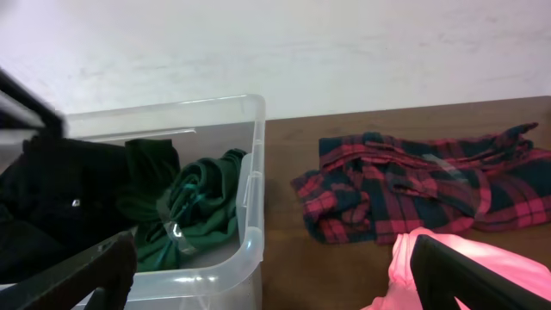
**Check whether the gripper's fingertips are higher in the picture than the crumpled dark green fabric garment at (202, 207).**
No.

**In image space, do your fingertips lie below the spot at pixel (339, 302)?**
No.

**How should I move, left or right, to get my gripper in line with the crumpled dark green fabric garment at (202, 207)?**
Left, that's it.

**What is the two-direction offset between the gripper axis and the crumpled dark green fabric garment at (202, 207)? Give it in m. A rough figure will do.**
The gripper should go 0.07 m left and 0.09 m down.

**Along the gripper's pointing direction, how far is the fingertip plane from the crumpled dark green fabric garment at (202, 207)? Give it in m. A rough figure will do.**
That'd be 0.15 m.

